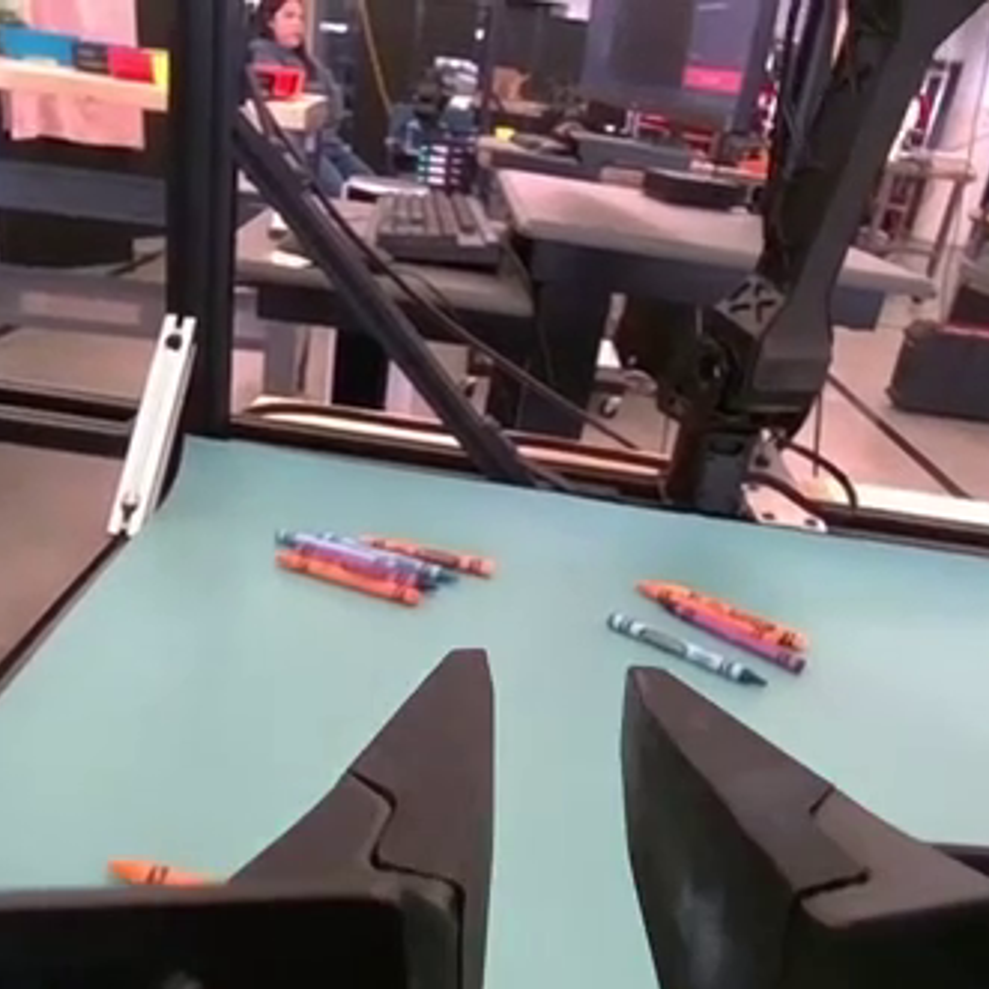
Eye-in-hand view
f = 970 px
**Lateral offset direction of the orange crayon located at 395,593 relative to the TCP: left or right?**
Left

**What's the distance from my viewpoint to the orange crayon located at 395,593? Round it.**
54 centimeters

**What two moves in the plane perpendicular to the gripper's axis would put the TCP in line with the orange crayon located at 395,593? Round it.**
Left 6 centimeters and down 16 centimeters

